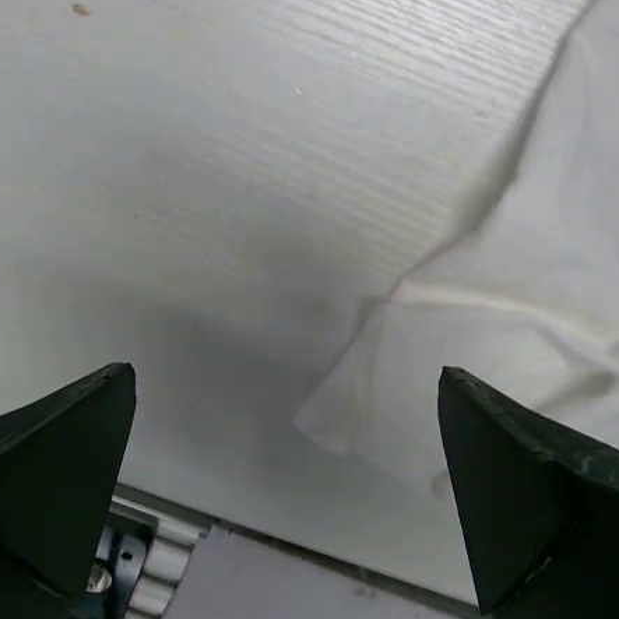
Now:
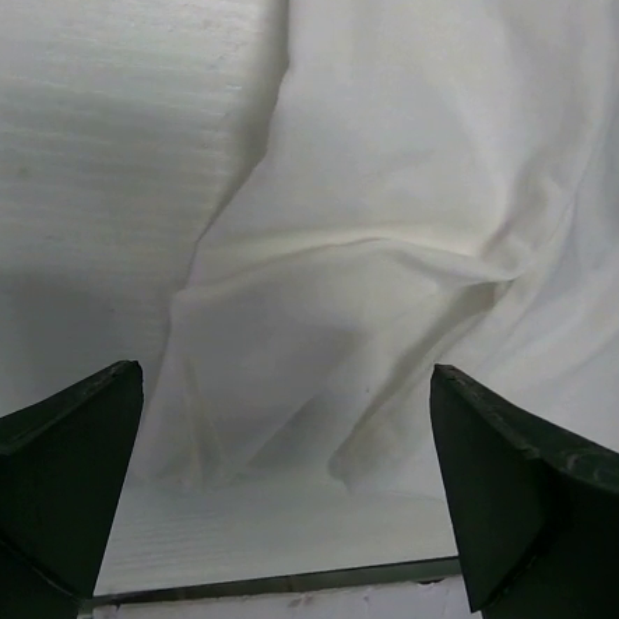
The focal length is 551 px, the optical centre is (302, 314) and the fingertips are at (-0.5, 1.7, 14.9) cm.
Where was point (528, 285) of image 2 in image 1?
out of view
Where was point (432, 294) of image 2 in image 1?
[561, 369]
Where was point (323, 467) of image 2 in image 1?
[426, 484]
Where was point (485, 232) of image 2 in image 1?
[618, 335]
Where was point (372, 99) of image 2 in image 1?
[562, 216]
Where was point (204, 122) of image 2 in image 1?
[439, 198]
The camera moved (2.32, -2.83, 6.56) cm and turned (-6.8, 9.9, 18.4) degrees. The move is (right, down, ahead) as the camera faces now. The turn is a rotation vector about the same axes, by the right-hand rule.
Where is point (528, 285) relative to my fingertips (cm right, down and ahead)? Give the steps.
Match in image 1: out of view, so can't triangulate
Depth by eye ≈ 20.4 cm
Right of the camera = (x - centre x) * depth / focal length = (528 - 302) * 20.4 / 551 = 8.4 cm
Down from the camera = (y - centre y) * depth / focal length = (285 - 314) * 20.4 / 551 = -1.1 cm
Offset = (right, down, depth) - fingertips = (8.4, -1.1, 20.4) - (-0.5, 1.7, 14.9) = (8.9, -2.8, 5.5) cm
Between the fingers? no
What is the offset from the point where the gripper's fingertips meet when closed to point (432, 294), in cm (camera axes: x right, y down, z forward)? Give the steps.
Match in image 1: (561, 369)
Lens distortion: small
Corrected for the turn = (561, 369) rotated by (6.8, -9.9, -18.4) degrees = (448, 238)
Parallax in y = 238 - 294 = -56 px
Pixels from centre = 238 - 314 = -76 px
Depth = (focal length * move down - pixels from centre * move ahead) / parallax = (551 * (-2.83) - (-76) * 6.56) / (-56) = (-1559.33 - (-498.56)) / (-56) = -1060.77 / (-56) = 18.9 cm
Right of the camera = (x - centre x) * depth / focal length = (432 - 302) * 18.9 / 551 = 4.5 cm
Down from the camera = (y - centre y) * depth / focal length = (294 - 314) * 18.9 / 551 = -0.7 cm
Offset = (right, down, depth) - fingertips = (4.5, -0.7, 18.9) - (-0.5, 1.7, 14.9) = (5.0, -2.4, 4.0) cm
Between the fingers? no
